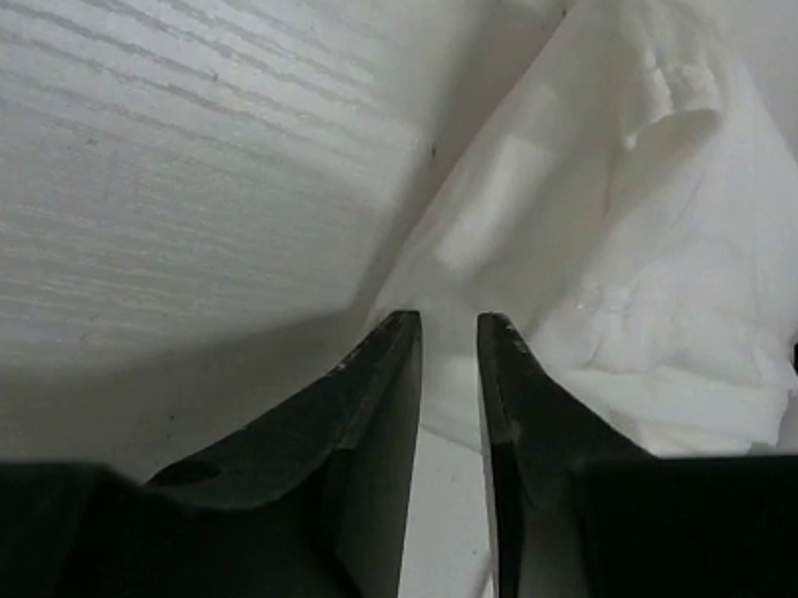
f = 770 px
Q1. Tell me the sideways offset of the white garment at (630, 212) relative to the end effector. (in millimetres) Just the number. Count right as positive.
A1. +36

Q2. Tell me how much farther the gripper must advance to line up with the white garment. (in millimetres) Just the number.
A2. 16

